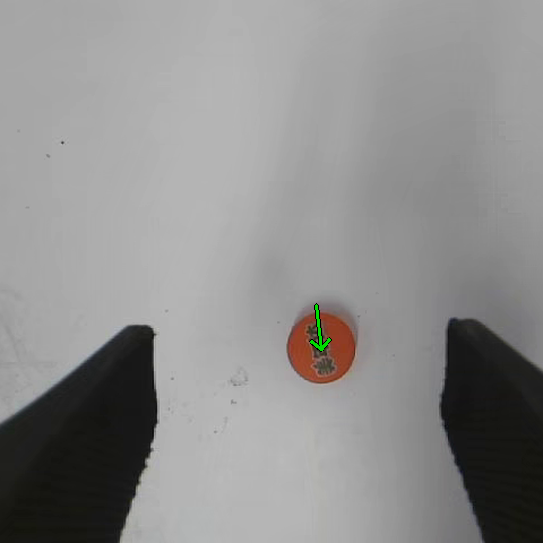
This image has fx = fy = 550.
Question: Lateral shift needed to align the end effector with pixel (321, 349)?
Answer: right: 1.0 cm

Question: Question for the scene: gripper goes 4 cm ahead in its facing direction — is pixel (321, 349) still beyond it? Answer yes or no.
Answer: yes

